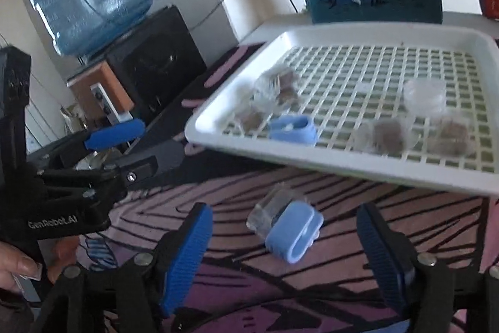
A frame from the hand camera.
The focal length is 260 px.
narrower than 7 cm, the light blue clip seen at (296, 227)? Write 1 for yes and 0 for no. 1
Between the white slotted tray seen at (334, 59) and the light blue clip seen at (296, 227), what's the distance in centimetres? Leave out the unit. 24.5
In this image, which is closer: the light blue clip seen at (296, 227) or the white slotted tray seen at (334, 59)? light blue clip
